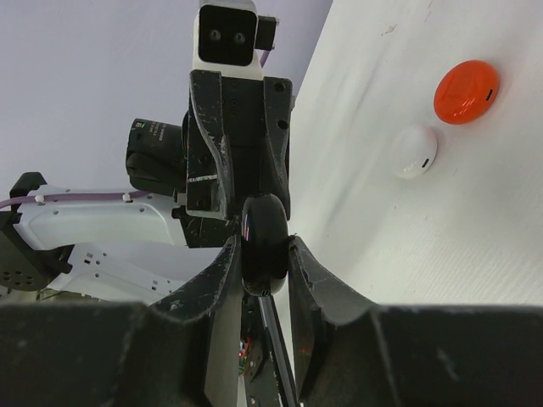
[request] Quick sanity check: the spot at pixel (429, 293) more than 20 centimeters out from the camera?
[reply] Yes.
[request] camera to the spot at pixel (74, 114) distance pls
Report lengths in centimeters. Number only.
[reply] 67.5
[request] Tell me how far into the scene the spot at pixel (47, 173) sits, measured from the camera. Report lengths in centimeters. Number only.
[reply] 71.9
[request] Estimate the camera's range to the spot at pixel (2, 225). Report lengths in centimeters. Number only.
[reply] 33.9
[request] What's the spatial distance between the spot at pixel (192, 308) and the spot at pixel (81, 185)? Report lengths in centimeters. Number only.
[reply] 79.5
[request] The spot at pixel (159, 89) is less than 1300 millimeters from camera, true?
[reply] Yes.
